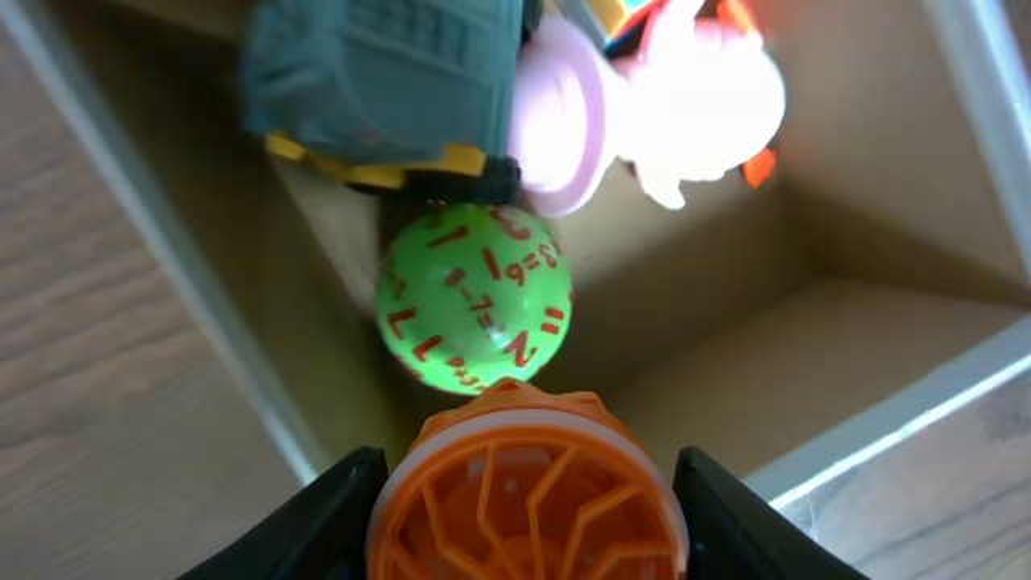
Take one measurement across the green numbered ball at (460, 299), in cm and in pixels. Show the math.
True span ≈ 5.9 cm
Edge pixels: (376, 299), (571, 299)
Span in the image = 571 - 376 = 195 px
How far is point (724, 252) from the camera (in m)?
0.222
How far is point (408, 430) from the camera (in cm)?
19.9
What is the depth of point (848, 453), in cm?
12.5
